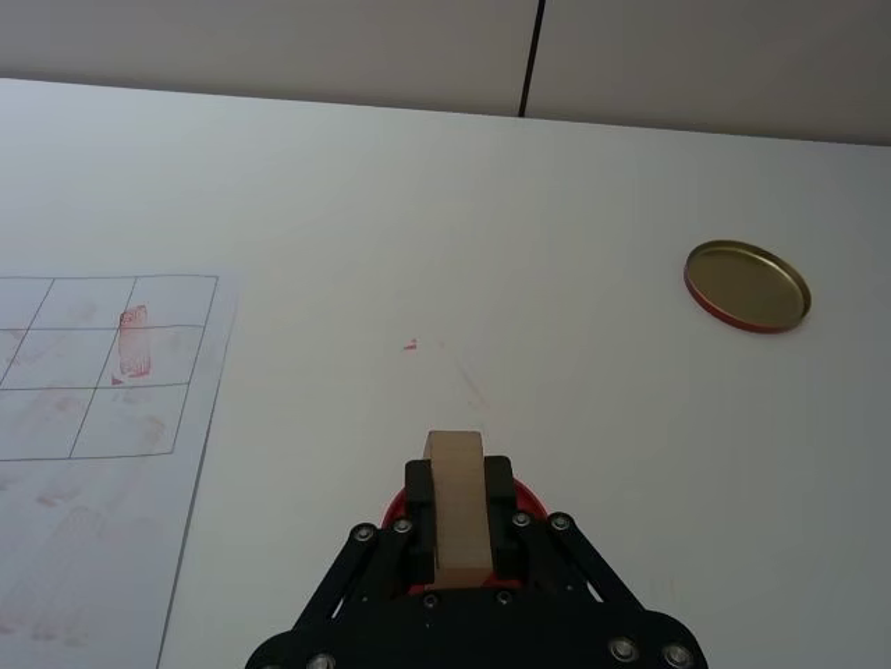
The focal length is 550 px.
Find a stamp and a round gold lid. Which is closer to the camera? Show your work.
Stamp: pixel (457, 505), depth ≈ 16.3 cm
Round gold lid: pixel (746, 283), depth ≈ 31.3 cm
Depths: 16.3 < 31.3
Closer to the camera: stamp
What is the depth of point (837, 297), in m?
0.315
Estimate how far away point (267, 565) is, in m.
0.204
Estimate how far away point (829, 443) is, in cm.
25.4
